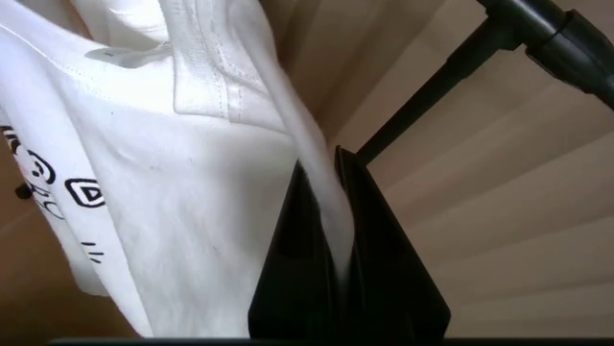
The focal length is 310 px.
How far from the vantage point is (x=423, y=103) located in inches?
10.89

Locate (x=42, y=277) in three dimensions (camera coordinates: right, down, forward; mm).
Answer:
(-795, 320, 924)

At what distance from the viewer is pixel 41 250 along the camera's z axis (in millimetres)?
955

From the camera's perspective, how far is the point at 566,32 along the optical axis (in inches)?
7.53

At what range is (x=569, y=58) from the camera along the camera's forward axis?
19.6 cm

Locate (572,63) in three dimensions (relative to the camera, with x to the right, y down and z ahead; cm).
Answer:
(17.1, -6.9, 19.7)

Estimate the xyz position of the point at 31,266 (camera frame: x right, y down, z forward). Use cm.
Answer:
(-82.9, 28.8, 92.4)

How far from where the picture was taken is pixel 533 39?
0.660 feet

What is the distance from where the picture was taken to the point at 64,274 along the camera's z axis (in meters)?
0.955

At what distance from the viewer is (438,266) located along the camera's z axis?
113.8cm

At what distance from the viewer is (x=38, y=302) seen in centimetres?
89.4

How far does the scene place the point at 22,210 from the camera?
982 mm
